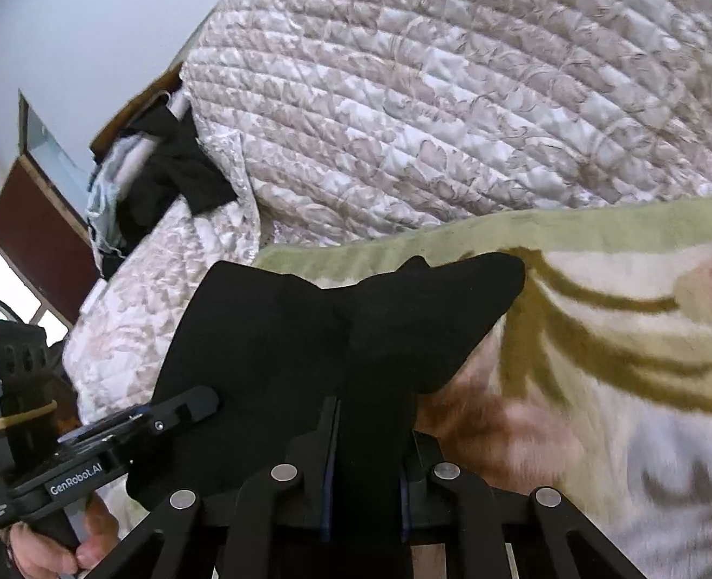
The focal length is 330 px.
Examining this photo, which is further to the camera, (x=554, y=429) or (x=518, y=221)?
(x=518, y=221)

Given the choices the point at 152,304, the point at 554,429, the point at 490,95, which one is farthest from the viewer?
the point at 152,304

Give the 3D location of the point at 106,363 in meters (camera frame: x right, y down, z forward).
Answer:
(-0.348, 0.093, 0.358)

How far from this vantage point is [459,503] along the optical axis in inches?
2.40

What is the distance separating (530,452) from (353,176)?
0.368 metres

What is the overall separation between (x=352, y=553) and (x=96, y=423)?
0.201m

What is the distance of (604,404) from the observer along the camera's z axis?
0.485 feet

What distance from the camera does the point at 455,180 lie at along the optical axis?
35.1 cm

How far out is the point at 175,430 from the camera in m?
0.160

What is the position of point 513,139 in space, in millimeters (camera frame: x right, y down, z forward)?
(163, -162, 297)

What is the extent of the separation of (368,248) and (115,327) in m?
0.376

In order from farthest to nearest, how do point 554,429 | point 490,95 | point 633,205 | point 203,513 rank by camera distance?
point 490,95
point 633,205
point 554,429
point 203,513

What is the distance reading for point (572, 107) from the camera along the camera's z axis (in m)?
0.238

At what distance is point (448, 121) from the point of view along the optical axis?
1.062ft

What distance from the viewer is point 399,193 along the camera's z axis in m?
0.399

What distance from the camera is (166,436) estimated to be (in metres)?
0.156

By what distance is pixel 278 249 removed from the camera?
1.683ft

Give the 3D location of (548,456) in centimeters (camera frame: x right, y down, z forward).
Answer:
(11.0, 9.2, 14.8)

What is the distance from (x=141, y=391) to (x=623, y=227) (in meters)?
0.586

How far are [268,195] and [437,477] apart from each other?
1.602 ft

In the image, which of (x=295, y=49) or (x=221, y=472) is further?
(x=295, y=49)

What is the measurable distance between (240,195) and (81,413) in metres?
0.429

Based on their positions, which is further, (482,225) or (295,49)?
(295,49)
